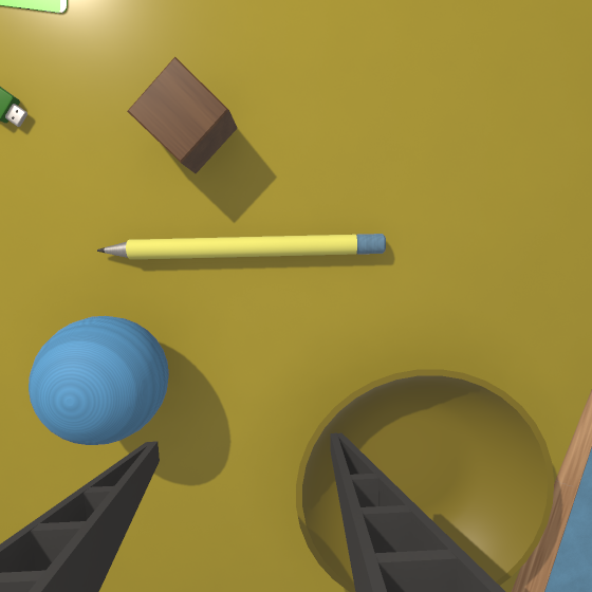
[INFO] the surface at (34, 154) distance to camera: 20.3cm
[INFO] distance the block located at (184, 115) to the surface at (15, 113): 9.0cm
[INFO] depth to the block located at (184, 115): 17.4cm
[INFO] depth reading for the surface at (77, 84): 19.9cm
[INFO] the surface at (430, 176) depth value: 20.6cm
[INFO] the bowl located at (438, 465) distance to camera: 22.0cm
